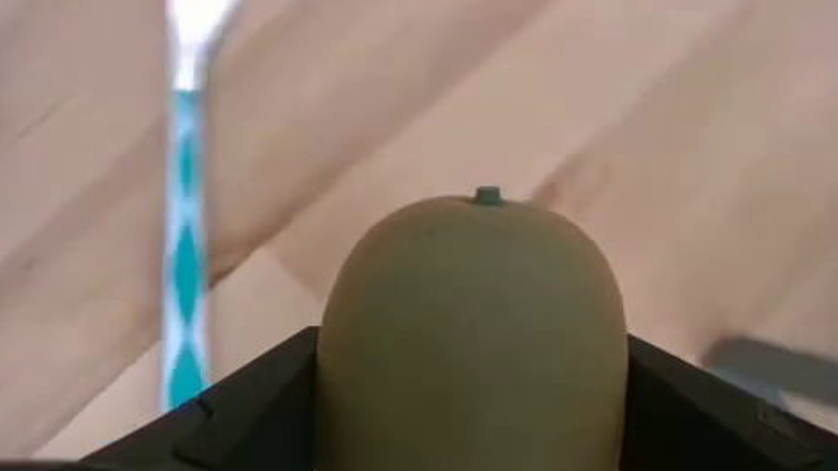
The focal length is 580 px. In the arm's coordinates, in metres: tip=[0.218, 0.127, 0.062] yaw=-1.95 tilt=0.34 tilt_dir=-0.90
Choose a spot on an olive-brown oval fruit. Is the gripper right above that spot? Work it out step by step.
Olive-brown oval fruit: pixel (477, 360)
Where the gripper would land: (473, 348)
Error right in the picture ≈ -0.009 m
Error up in the picture ≈ 0.006 m, ignoring height (the point only appears below the landing spot because of the viewpoint)
Picture right, in the arm's axes = (cos(yaw), sin(yaw)) = (cos(-1.95), sin(-1.95)) = (-0.370, -0.929)
Picture up, in the arm's axes = (-sin(yaw), cos(yaw)) = (0.929, -0.370)
Move = error right × picture right + error up × picture up = -0.009 × (-0.370, -0.929) + 0.006 × (0.929, -0.370) = (0.009, 0.006) m
Goal = tip + move = (0.218, 0.127) + (0.009, 0.006) = (0.227, 0.133) m
Length of the move = √(0.009² + 0.006²) = 0.011 m
Lined up (within 0.02 m)? 0.011 < 0.02, so yes
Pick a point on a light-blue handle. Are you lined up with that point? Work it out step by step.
Light-blue handle: pixel (185, 255)
Where the gripper would land: (473, 348)
Error right in the picture ≈ -0.066 m
Error up in the picture ≈ 0.014 m
Picture right, in the arm's axes = (cos(yaw), sin(yaw)) = (cos(-1.95), sin(-1.95)) = (-0.370, -0.929)
Picture up, in the arm's axes = (-sin(yaw), cos(yaw)) = (0.929, -0.370)
Move = error right × picture right + error up × picture up = -0.066 × (-0.370, -0.929) + 0.014 × (0.929, -0.370) = (0.037, 0.056) m
Goal = tip + move = (0.218, 0.127) + (0.037, 0.056) = (0.255, 0.183) m
Length of the move = √(0.037² + 0.056²) = 0.067 m
Lined up (within 0.02 m)? 0.067 ≥ 0.02, so no
